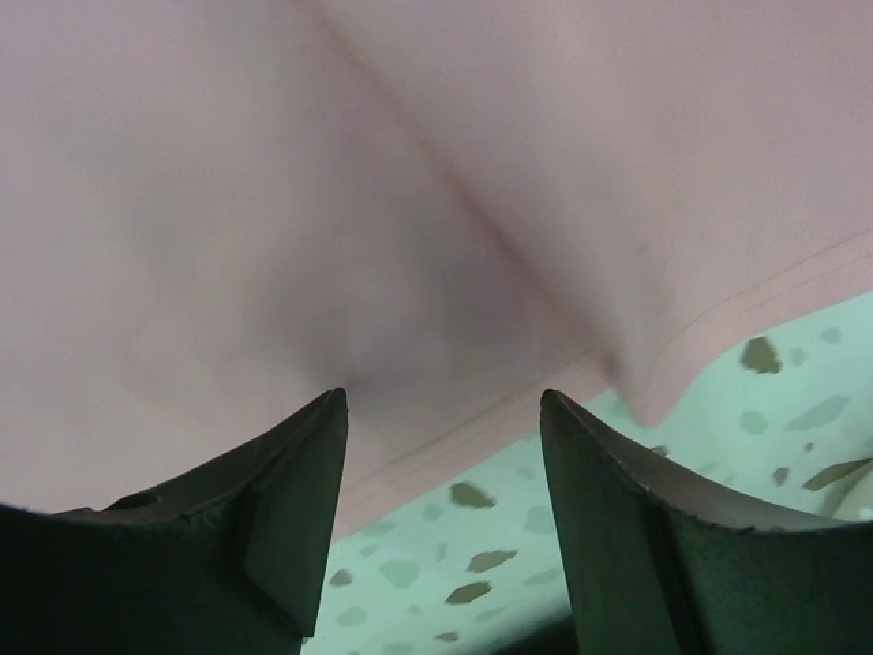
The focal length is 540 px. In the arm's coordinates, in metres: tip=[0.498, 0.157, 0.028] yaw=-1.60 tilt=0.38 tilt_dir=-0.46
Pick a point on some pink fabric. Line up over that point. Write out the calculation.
Pink fabric: at (444, 210)
Spot straight below the gripper: (435, 373)
Error right in the picture ≈ 0.003 m
Error up in the picture ≈ 0.051 m
Picture right, in the arm's axes = (cos(yaw), sin(yaw)) = (cos(-1.60), sin(-1.60)) = (-0.029, -1.000)
Picture up, in the arm's axes = (-sin(yaw), cos(yaw)) = (1.000, -0.029)
Move = error right × picture right + error up × picture up = 0.003 × (-0.029, -1.000) + 0.051 × (1.000, -0.029) = (0.051, -0.004) m
New position = tip + move = (0.498, 0.157) + (0.051, -0.004) = (0.549, 0.153) m
Distance to move = √(0.051² + (-0.004)²) = 0.051 m
Lined up already (within 0.02 m)? 0.051 ≥ 0.02, so no
